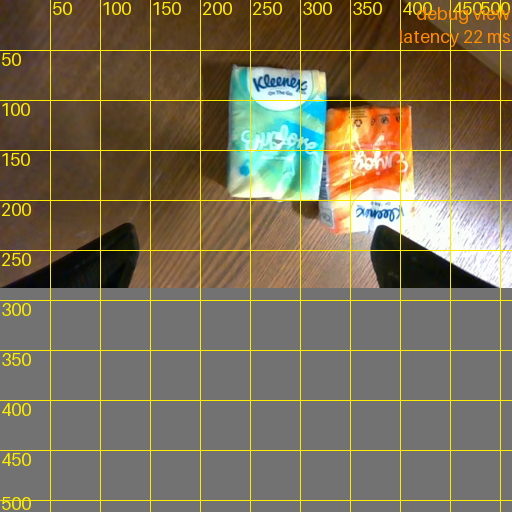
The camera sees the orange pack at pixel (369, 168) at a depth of 14.8 cm.
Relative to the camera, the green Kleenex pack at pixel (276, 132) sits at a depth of 14.0 cm.
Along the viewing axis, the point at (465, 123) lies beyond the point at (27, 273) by 2.7 cm.
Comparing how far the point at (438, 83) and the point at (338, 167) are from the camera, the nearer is the point at (338, 167).
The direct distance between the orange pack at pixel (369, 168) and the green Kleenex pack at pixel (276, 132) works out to 5.8 cm.
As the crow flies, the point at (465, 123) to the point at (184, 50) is 20.5 cm.
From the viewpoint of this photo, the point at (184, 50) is 16.8 cm away.
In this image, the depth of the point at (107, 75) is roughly 16.3 cm.
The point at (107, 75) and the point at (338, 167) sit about 15.3 cm from each other.
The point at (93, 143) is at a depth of 16.3 cm.
